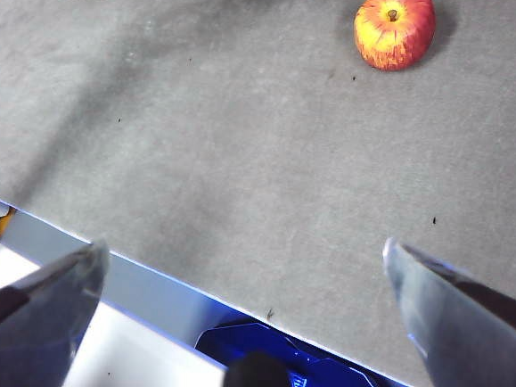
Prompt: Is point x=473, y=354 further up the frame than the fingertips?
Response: No.

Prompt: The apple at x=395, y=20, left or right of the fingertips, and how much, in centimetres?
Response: Right: 12.7 cm.

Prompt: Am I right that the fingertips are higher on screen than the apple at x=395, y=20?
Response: No.

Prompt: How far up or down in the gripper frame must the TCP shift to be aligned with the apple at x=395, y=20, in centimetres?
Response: Up: 6.8 cm.

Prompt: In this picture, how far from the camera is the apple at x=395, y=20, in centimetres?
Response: 35.3 cm.

